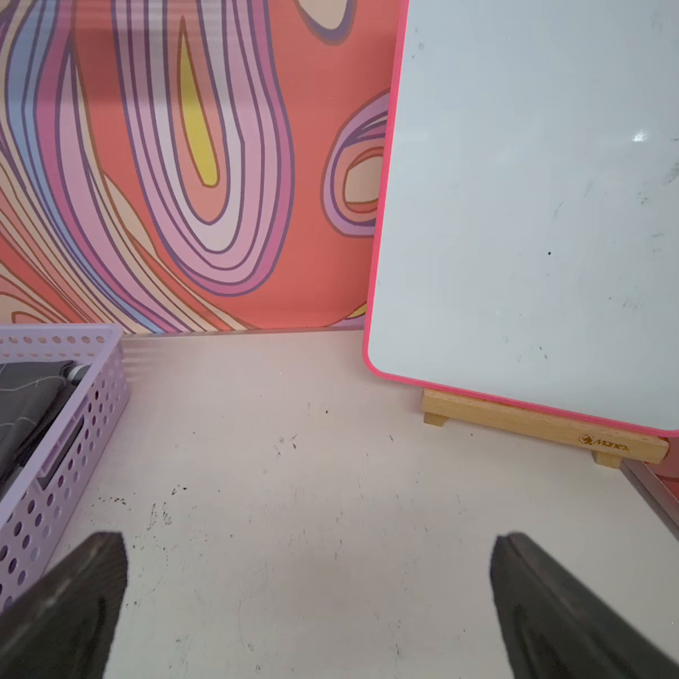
required vertical TCP shift to the whiteboard at pixel x=622, y=149, wrist frame: Up 80mm.
the basket at pixel x=7, y=557 lateral displacement from the gripper axis: Left 192mm.
the whiteboard at pixel x=622, y=149 L/R of the jaws: Right.
tool tip to the whiteboard at pixel x=622, y=149 along axis: 224mm.
